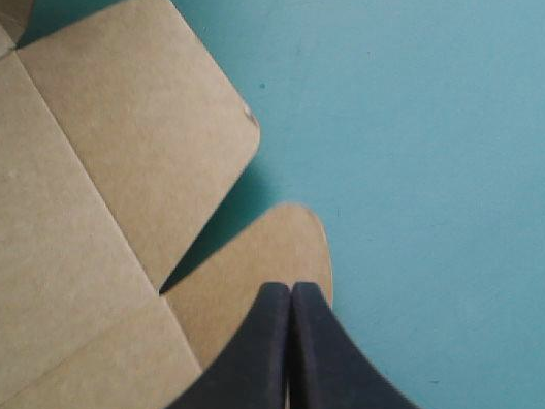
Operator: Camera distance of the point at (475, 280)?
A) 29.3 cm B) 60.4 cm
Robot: A)
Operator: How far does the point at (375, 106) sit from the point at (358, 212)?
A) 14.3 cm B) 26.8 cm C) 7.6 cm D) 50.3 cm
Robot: C)
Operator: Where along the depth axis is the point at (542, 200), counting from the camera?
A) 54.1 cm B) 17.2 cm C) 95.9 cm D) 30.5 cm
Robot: D)
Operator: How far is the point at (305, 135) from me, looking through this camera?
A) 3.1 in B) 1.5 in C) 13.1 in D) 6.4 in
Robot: C)
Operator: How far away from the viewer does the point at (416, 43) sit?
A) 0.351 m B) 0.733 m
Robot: A)
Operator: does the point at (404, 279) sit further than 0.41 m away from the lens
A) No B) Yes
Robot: A)
